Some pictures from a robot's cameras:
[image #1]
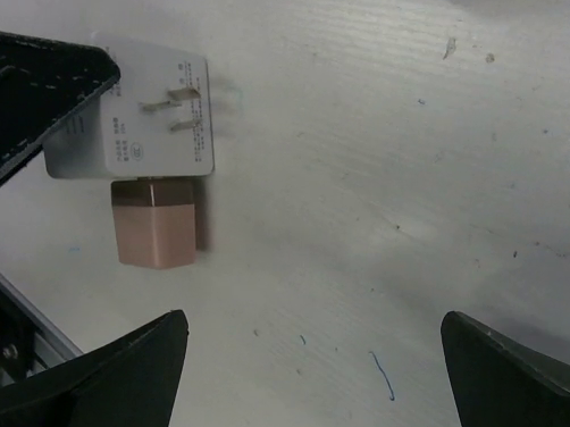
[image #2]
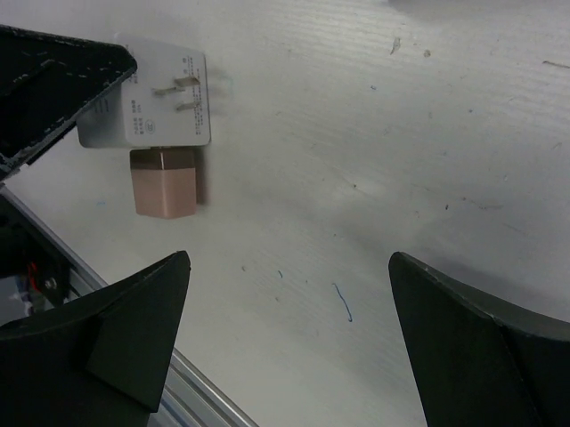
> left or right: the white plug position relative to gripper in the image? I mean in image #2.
Left.
